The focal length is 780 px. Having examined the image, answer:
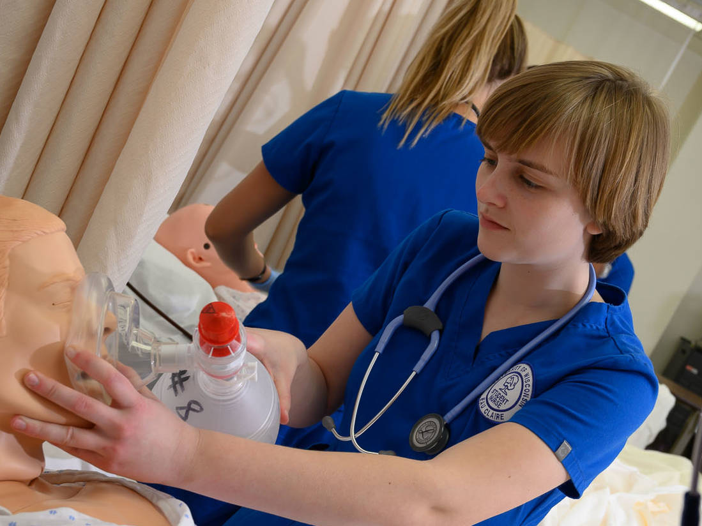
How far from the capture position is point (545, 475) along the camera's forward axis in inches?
37.5

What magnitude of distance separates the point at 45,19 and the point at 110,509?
99 centimetres

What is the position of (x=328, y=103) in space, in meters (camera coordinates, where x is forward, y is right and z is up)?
(1.69, -0.05, 0.35)

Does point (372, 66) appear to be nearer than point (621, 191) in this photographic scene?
No

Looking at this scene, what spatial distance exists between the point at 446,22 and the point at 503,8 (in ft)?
0.43

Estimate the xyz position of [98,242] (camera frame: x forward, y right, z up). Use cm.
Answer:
(149, -46, 4)

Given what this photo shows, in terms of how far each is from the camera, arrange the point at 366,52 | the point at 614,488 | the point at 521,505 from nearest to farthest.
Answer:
the point at 521,505, the point at 614,488, the point at 366,52

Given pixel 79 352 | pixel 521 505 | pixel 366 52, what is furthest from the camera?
pixel 366 52

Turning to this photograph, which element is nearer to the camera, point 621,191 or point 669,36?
point 621,191

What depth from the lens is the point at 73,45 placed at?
5.04 ft

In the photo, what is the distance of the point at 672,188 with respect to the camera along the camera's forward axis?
527 centimetres

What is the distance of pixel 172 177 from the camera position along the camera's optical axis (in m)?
1.50

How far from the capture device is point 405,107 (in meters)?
1.61

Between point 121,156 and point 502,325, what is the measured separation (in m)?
0.78

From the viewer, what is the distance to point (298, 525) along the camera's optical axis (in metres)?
1.15

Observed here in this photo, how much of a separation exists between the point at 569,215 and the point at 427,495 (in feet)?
1.52

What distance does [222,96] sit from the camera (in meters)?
1.50

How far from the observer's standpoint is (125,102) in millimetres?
1564

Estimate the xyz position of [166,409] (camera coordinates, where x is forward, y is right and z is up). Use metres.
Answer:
(0.88, -0.20, -0.16)

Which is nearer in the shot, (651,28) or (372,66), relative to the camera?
(372,66)

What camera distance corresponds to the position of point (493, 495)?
93 centimetres

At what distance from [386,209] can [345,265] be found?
0.15 metres

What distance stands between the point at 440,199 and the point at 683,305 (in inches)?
177
